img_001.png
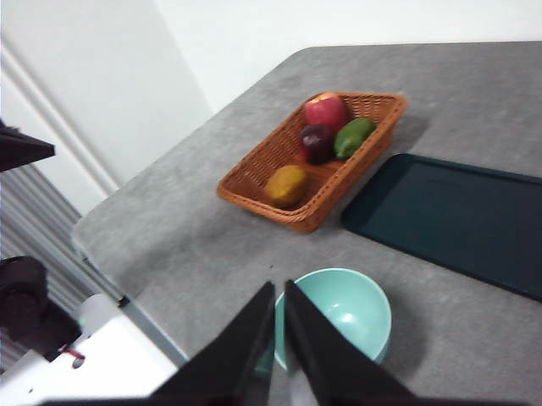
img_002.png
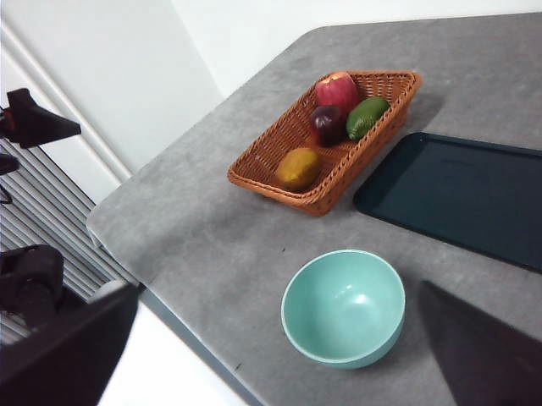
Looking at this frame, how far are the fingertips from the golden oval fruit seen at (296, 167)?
roughly 430 mm
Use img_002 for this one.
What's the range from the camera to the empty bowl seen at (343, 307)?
roughly 404 mm
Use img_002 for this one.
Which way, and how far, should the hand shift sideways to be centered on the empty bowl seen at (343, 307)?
69 mm right
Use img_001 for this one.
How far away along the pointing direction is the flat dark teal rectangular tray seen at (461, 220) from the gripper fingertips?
roughly 316 mm
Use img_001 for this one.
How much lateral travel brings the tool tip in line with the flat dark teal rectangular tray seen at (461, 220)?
220 mm right
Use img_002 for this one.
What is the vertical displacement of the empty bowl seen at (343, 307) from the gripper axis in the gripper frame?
178 mm down
